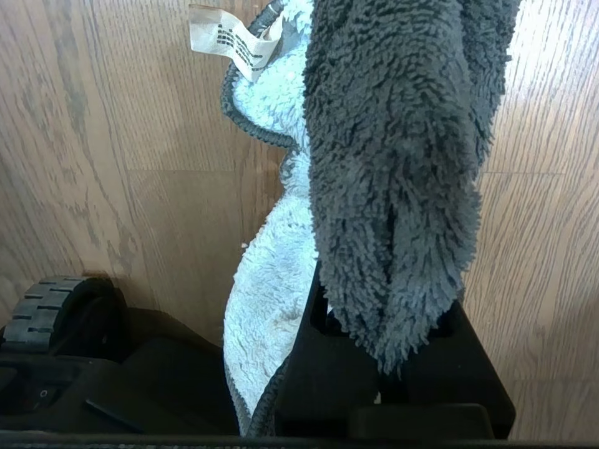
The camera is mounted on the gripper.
Give me the range from the camera to pixel (530, 260). Answer in mm. A rough figure will do. Return JSON.
=> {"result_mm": 445}
Which is closer to the camera if you compare pixel (27, 284) and pixel (48, 77)? Return JSON.
=> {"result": "pixel (48, 77)"}
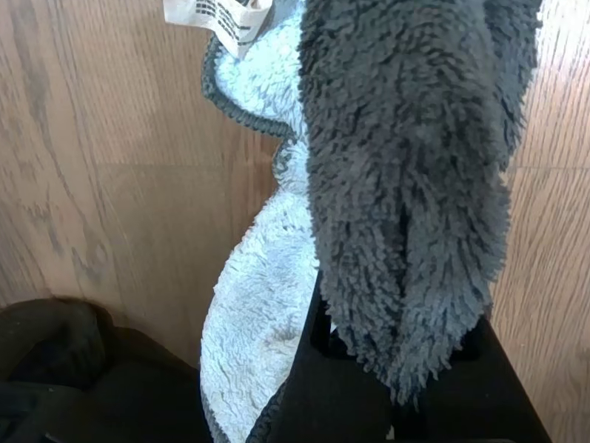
Give me the range from the camera to pixel (576, 158). Answer in mm. A rough figure will do. Return JSON.
=> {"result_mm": 402}
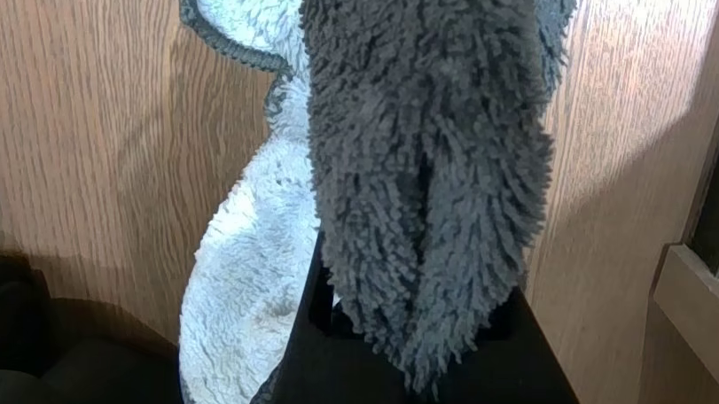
Give me the range from the camera to pixel (187, 114). Answer in mm. A rough figure will do. Return JSON.
=> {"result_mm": 415}
